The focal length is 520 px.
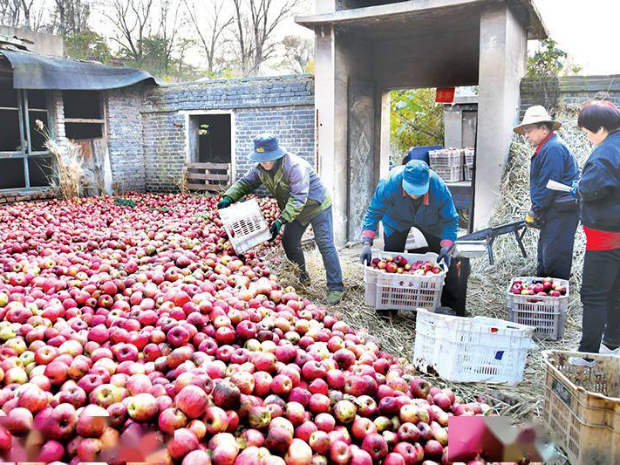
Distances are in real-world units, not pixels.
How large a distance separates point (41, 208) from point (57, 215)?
941mm

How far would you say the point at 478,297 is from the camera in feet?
20.9

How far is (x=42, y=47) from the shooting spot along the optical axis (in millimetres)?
16428

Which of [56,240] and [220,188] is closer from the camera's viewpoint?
[56,240]

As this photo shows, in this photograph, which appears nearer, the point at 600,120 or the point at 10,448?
the point at 10,448

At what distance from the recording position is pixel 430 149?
1273cm

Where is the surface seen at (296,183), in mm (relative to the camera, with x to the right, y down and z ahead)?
(-143, -501, 5332)

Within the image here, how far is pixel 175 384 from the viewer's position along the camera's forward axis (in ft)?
7.14

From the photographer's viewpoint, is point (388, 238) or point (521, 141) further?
point (521, 141)

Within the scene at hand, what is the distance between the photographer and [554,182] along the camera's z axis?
462cm

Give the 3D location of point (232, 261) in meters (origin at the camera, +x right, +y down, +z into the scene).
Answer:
(-0.74, 0.27, 4.93)

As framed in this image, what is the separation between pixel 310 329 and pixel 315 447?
3.97ft

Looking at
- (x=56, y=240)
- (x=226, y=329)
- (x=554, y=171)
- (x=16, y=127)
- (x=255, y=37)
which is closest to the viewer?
(x=226, y=329)

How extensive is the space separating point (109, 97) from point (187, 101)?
1772 millimetres

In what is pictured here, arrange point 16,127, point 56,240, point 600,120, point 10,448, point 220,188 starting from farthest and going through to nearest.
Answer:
point 16,127
point 220,188
point 56,240
point 600,120
point 10,448

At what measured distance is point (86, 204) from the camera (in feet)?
32.1

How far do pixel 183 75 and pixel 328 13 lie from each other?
1823 centimetres

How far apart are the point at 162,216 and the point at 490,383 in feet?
20.2

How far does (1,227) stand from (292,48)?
885 inches

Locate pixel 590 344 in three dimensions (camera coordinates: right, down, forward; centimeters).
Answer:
(210, 84, 389)

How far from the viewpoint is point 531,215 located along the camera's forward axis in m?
4.87

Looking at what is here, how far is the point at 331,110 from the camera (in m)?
8.91

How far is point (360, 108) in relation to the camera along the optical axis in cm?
982
